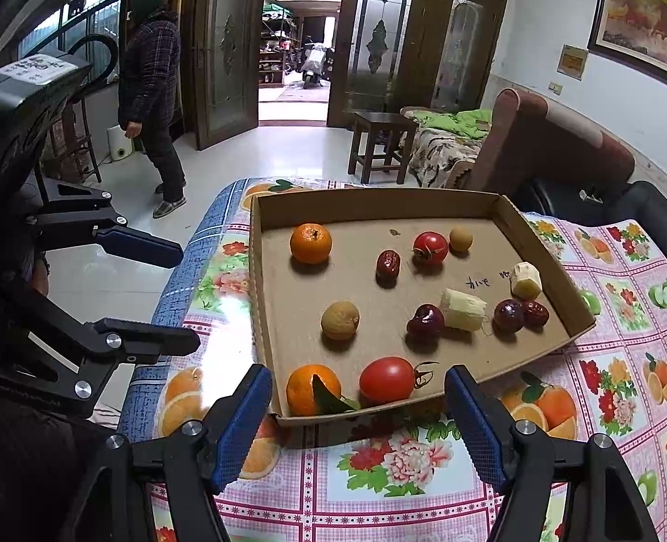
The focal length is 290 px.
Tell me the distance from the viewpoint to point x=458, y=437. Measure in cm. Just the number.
17
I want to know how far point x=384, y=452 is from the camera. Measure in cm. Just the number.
16
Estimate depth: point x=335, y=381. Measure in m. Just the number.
0.16
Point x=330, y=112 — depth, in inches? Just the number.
111
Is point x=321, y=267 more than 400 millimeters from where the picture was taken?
No
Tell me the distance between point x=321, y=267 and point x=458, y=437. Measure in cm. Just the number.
18
